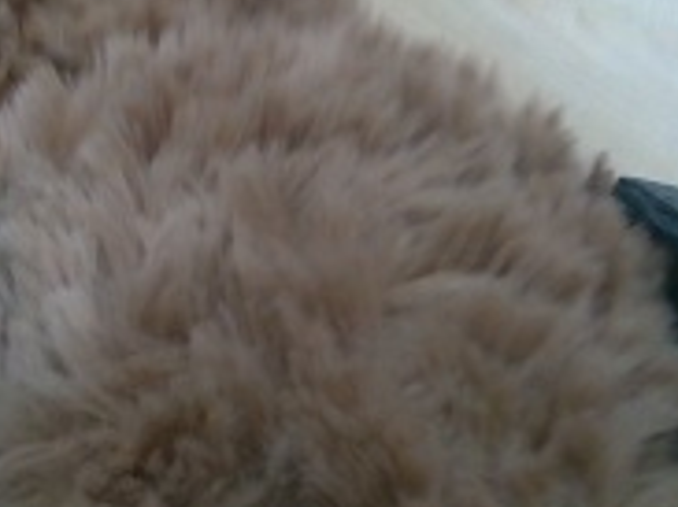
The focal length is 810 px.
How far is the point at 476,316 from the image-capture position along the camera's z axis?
0.081 meters

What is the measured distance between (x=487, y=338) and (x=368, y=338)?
1.1 cm

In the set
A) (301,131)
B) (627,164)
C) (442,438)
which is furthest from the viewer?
(627,164)

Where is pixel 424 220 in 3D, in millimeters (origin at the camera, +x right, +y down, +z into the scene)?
(9, -4, 88)

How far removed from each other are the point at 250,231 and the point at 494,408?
29mm

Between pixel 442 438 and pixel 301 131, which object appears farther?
pixel 301 131

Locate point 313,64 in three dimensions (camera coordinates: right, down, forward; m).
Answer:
(-0.004, -0.025, 0.106)

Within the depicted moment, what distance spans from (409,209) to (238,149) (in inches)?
0.80

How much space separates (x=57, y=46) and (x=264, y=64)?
0.043m

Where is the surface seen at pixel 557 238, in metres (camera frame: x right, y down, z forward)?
(0.023, -0.002, 0.090)

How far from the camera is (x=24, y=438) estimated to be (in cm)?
6.8

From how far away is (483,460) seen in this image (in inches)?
2.88

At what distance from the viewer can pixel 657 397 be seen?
0.270ft

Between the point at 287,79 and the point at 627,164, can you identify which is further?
the point at 627,164

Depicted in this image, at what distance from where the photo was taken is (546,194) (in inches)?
3.70

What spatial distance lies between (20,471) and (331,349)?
0.029 meters

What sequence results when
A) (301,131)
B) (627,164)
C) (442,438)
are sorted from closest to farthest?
1. (442,438)
2. (301,131)
3. (627,164)

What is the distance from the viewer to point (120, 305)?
0.076m

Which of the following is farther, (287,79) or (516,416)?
(287,79)

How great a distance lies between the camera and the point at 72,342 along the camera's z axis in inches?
2.88

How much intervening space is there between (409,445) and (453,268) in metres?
0.022

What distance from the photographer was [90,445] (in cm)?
6.8

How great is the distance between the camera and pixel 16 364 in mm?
72
